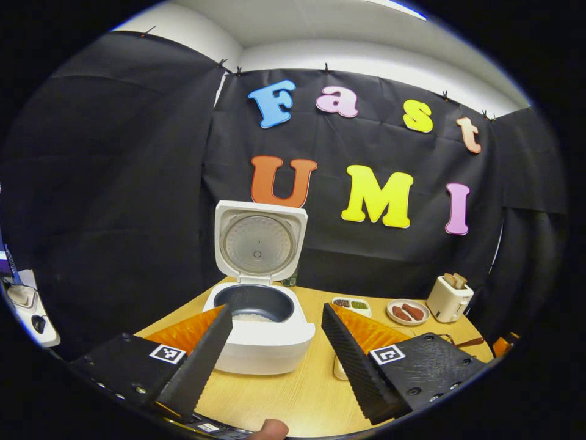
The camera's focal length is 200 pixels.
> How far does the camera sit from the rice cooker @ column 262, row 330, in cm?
27.9 centimeters
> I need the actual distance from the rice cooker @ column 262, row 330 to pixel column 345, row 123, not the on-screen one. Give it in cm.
97.5 centimeters
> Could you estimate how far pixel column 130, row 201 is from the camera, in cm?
57.7 centimeters
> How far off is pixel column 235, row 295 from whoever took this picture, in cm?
45.9 centimeters
